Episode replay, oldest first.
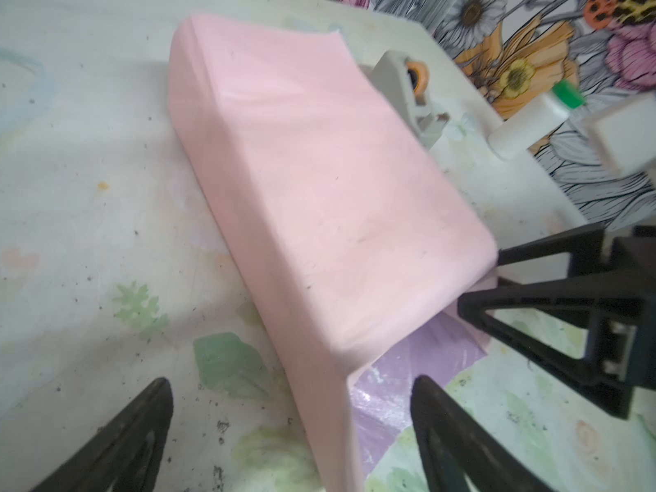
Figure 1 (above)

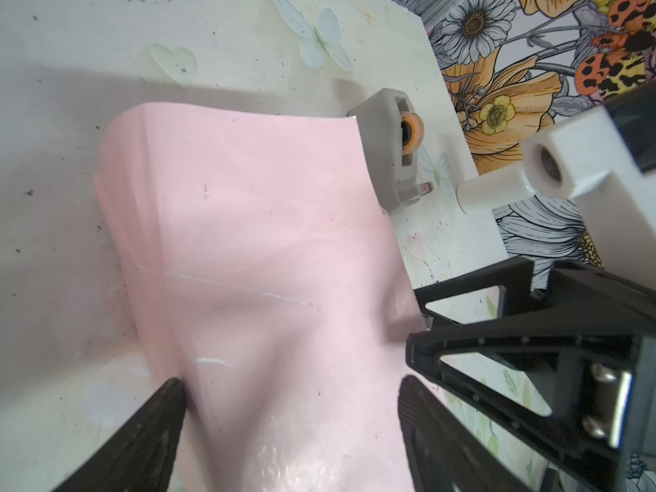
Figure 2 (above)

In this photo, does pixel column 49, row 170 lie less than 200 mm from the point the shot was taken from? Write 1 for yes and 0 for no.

1

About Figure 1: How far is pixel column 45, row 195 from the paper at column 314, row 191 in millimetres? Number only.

162

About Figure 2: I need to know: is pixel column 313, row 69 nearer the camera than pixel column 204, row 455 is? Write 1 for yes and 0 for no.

0

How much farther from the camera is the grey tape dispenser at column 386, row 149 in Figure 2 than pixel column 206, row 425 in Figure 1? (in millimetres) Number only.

151

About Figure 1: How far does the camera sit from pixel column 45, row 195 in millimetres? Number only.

145

